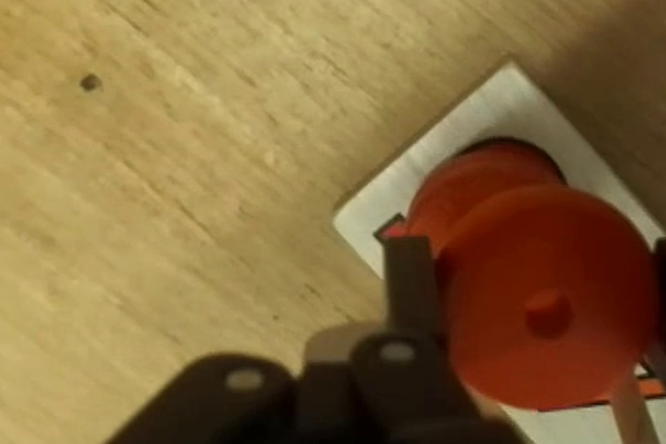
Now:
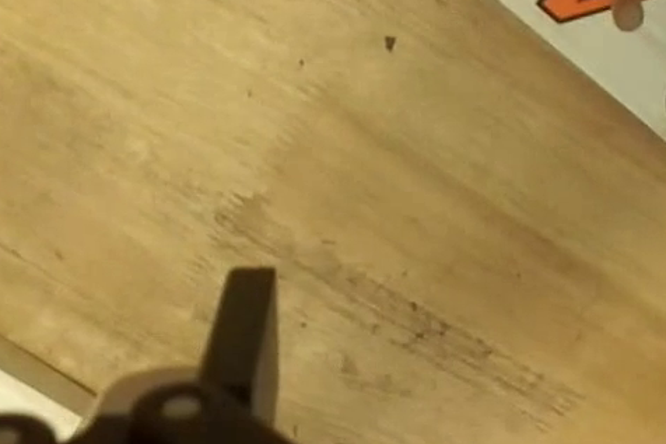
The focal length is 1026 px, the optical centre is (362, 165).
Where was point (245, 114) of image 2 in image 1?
out of view
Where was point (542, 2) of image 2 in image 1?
hidden
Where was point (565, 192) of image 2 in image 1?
out of view
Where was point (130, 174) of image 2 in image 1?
out of view
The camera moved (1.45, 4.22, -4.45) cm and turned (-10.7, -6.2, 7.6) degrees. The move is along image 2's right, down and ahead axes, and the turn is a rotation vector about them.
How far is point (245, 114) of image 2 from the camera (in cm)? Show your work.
Same point in image 1: out of view, so can't triangulate
Depth ≈ 32.1 cm
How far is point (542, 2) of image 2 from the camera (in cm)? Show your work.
Same point in image 1: hidden, so can't triangulate
Depth ≈ 28.6 cm
